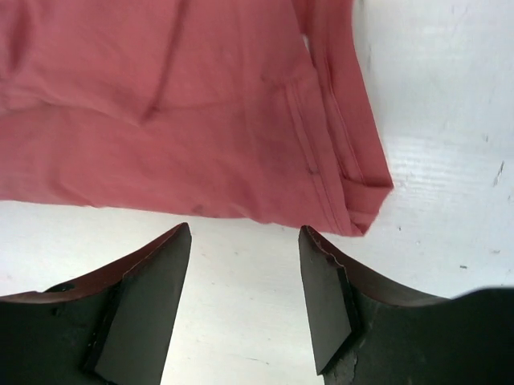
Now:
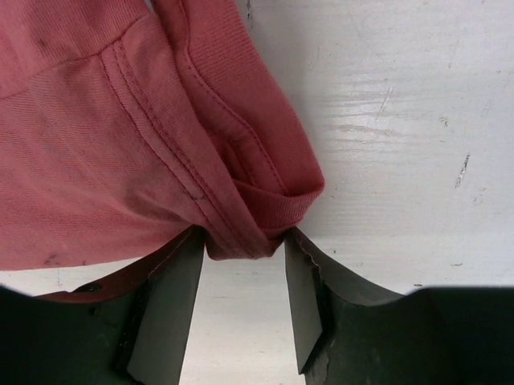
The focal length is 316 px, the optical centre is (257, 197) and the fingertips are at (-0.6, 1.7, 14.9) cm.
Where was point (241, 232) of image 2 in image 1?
[336, 208]
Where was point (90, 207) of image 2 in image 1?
[236, 179]
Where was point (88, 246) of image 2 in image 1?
[223, 206]
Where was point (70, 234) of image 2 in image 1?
[215, 196]
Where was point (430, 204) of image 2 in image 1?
[474, 198]
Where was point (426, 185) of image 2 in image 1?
[471, 183]
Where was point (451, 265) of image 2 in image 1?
[491, 251]
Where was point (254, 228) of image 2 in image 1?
[344, 208]
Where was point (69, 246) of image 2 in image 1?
[211, 203]
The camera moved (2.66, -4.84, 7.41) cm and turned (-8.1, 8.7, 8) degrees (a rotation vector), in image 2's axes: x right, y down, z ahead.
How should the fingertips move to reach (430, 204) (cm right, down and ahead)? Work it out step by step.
Match in image 1: (474, 198)
Lens distortion: small
With the camera's turn undone = (474, 198) rotated by (8.1, -8.7, -8) degrees = (408, 130)
Disparity in y = 130 - 204 = -74 px
Pixels from centre = 130 - 197 = -67 px
Depth = (focal length * move down - pixels from centre * move ahead) / disparity = (316 * (-4.84) - (-67) * 7.41) / (-74) = (-1529.44 - (-496.47)) / (-74) = -1032.97 / (-74) = 14.0 cm
Right of the camera = (x - centre x) * depth / focal length = (430 - 257) * 14.0 / 316 = 7.7 cm
Down from the camera = (y - centre y) * depth / focal length = (204 - 197) * 14.0 / 316 = 0.3 cm
From the fingertips = (right, down, depth) - fingertips = (7.7, 0.3, 14.0) - (-0.6, 1.7, 14.9) = (8.3, -1.4, -0.9) cm
Between the fingers? no
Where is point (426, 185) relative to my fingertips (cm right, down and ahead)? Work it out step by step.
Match in image 1: (471, 183)
Lens distortion: small
With the camera's turn undone = (471, 183) rotated by (8.1, -8.7, -8) degrees = (404, 116)
Disparity in y = 116 - 185 = -69 px
Pixels from centre = 116 - 197 = -81 px
Depth = (focal length * move down - pixels from centre * move ahead) / disparity = (316 * (-4.84) - (-81) * 7.41) / (-69) = (-1529.44 - (-600.21)) / (-69) = -929.23 / (-69) = 13.5 cm
Right of the camera = (x - centre x) * depth / focal length = (426 - 257) * 13.5 / 316 = 7.2 cm
Down from the camera = (y - centre y) * depth / focal length = (185 - 197) * 13.5 / 316 = -0.5 cm
From the fingertips = (right, down, depth) - fingertips = (7.2, -0.5, 13.5) - (-0.6, 1.7, 14.9) = (7.8, -2.2, -1.4) cm
Between the fingers? no
